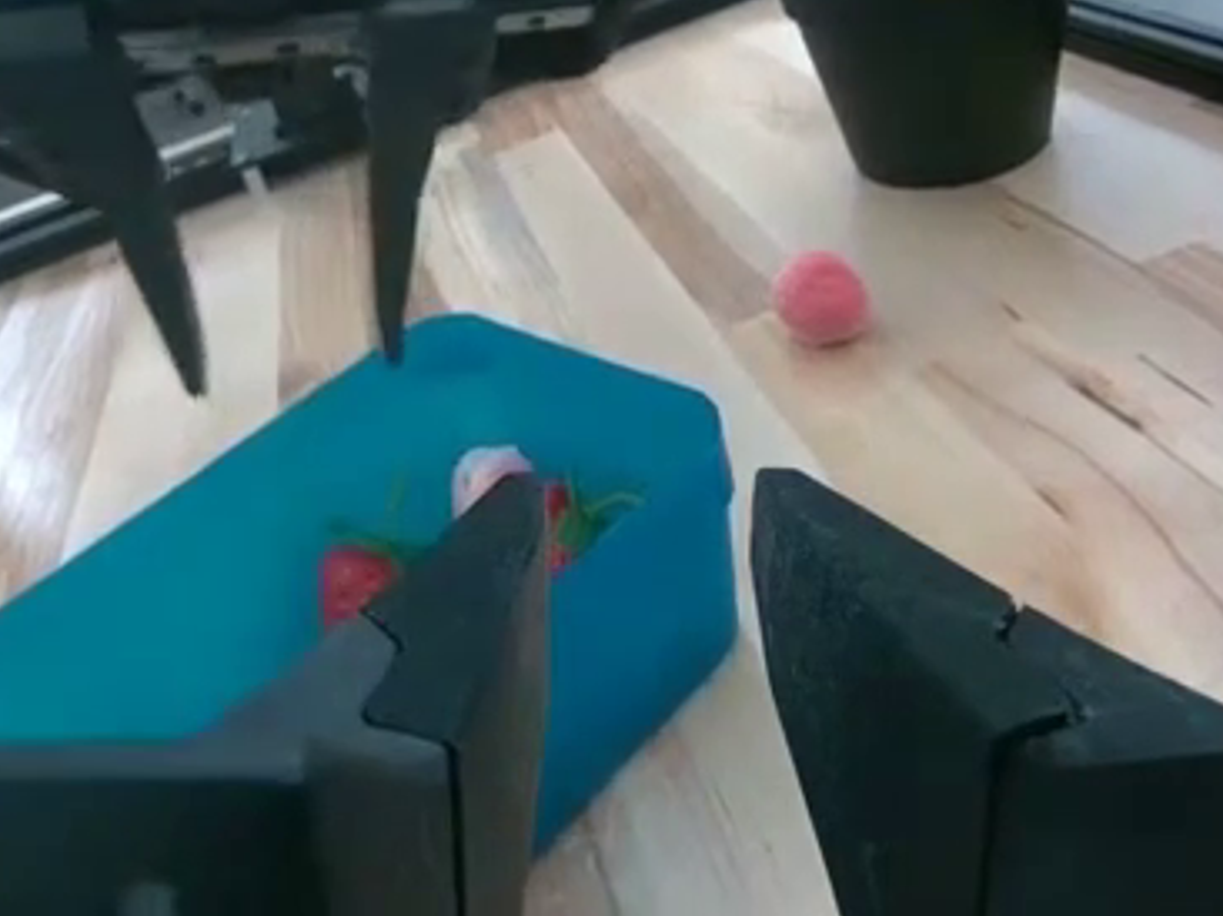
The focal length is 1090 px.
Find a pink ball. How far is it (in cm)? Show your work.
Position in the image: (823, 302)
Edges: (822, 252), (822, 346)
Span in pixels = 346 - 252 = 94 px
Physical span ≈ 3.3 cm
Depth = focal length · physical span / span in pixels = 1090 · 3.3 / 94 = 38.3 cm
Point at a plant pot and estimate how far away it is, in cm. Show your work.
Position in the image: (933, 31)
Edges: (816, 65), (1066, 3)
Span in pixels = √((1066 - 816)² + (65 - 3)²) = 258 px
Physical span ≈ 9.5 cm
Depth = focal length · physical span / span in pixels = 1090 · 9.5 / 258 = 40.1 cm
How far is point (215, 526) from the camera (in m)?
0.30
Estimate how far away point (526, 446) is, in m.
0.33
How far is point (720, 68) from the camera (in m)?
0.65
